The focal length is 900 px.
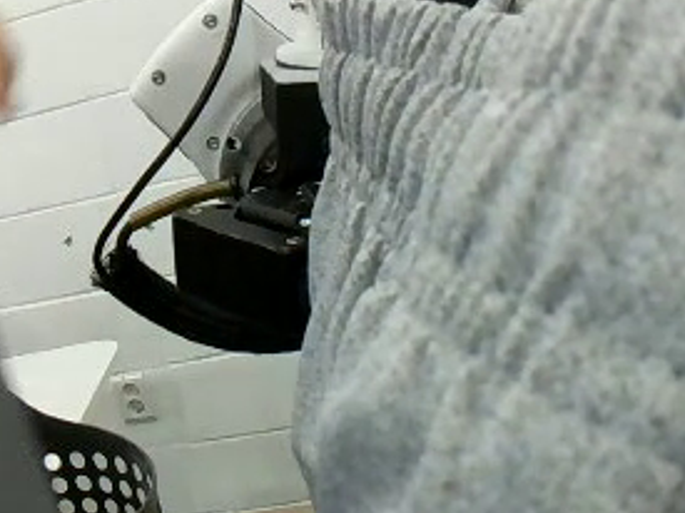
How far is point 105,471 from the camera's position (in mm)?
654

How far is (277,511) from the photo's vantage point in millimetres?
836

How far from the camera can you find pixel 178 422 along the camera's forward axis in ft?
5.92

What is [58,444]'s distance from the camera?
0.68 meters

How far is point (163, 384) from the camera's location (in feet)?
5.82

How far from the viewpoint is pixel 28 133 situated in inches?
64.12

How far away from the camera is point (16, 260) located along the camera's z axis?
169.3cm

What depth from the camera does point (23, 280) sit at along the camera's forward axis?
5.590 ft

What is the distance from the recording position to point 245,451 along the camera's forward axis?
72.14 inches
